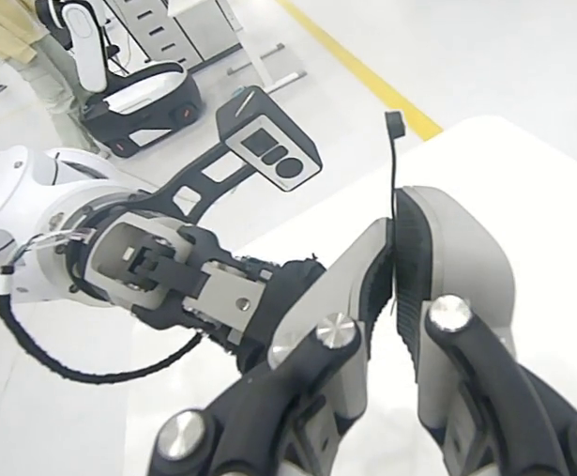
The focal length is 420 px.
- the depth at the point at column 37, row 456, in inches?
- 66.9in
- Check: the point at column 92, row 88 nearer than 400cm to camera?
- yes
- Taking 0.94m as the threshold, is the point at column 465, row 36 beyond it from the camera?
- yes
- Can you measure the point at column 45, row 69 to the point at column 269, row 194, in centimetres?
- 161.5cm
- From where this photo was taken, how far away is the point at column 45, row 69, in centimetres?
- 265.8cm
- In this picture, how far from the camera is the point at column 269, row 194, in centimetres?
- 190.3cm
